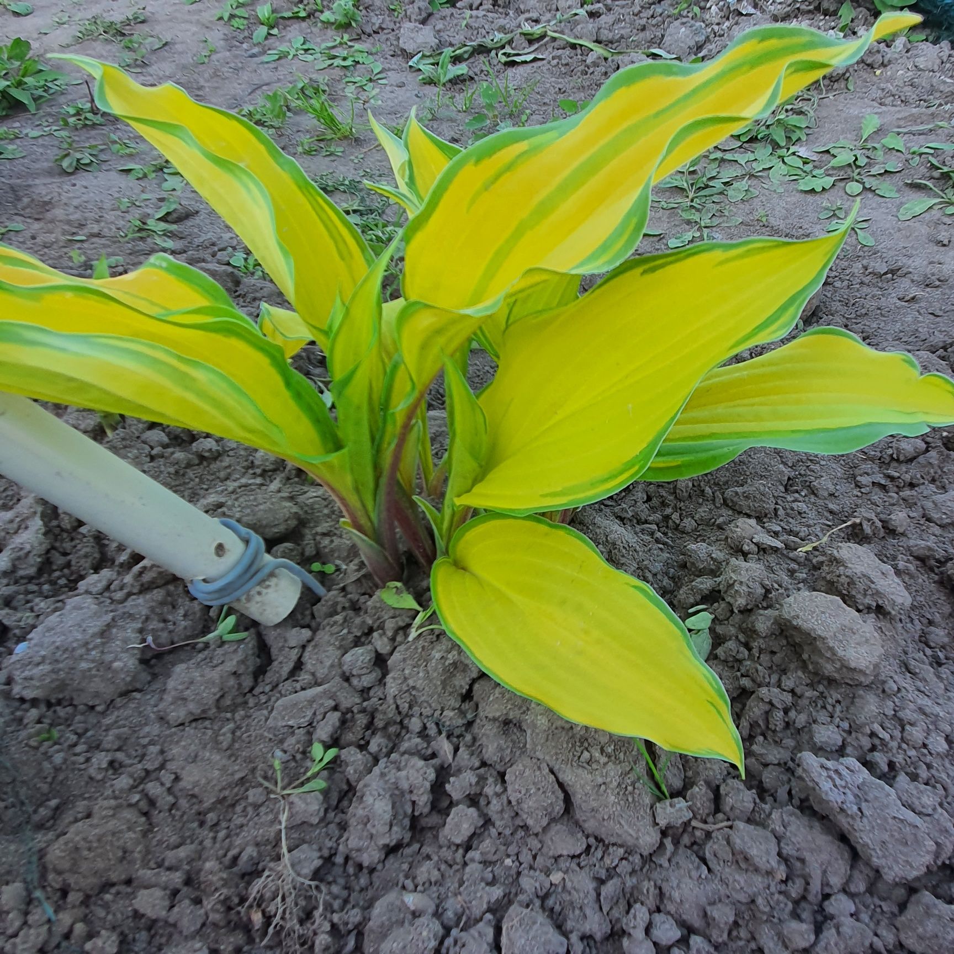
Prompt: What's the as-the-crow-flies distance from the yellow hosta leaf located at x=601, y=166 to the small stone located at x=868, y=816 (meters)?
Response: That's roughly 0.233 meters.

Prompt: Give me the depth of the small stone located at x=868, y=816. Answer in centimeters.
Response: Roughly 31.4 centimeters from the viewpoint.

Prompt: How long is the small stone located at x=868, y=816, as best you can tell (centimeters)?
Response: close to 5.8 centimeters

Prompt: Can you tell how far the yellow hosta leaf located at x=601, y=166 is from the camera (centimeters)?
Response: Maybe 28.9 centimeters.

